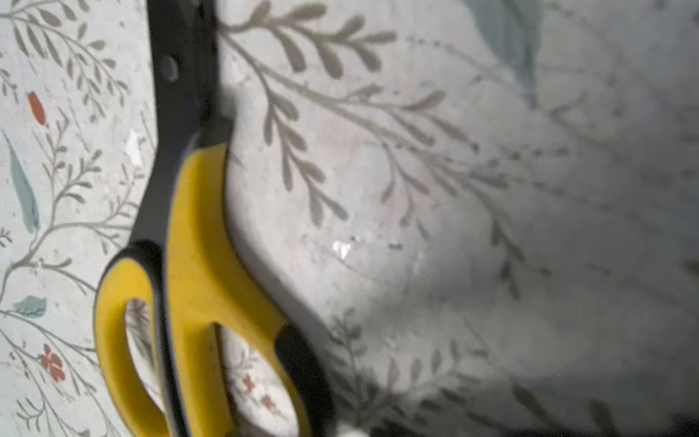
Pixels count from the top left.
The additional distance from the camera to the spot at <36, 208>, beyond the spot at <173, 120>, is 5 cm.
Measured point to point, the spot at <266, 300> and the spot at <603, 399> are 6 cm apart.
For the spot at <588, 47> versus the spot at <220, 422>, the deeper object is the spot at <220, 422>.
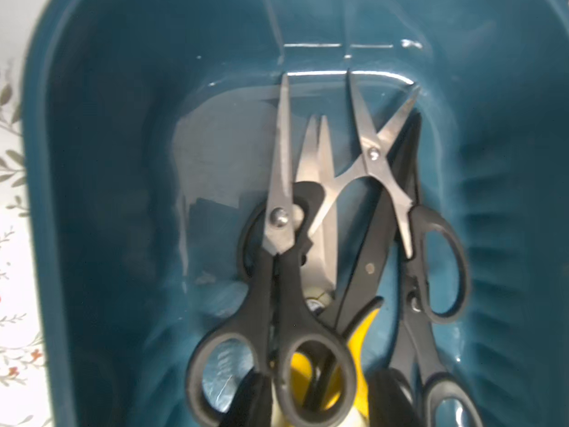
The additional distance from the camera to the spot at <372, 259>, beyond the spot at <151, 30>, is 3 cm.
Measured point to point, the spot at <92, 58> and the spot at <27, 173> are 3 cm apart.
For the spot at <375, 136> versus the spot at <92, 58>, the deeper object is the spot at <375, 136>.
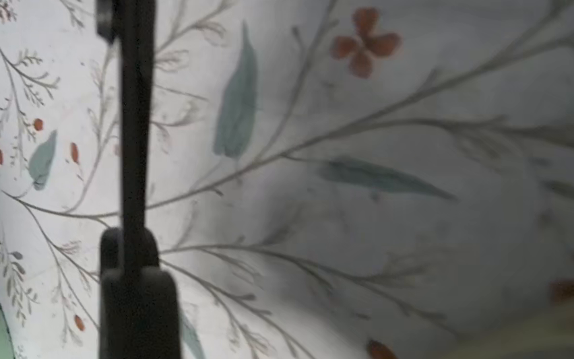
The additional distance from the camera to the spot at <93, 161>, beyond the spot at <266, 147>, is 4 cm.
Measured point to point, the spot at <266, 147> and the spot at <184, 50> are 4 cm apart.
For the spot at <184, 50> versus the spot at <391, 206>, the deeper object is the spot at <184, 50>.
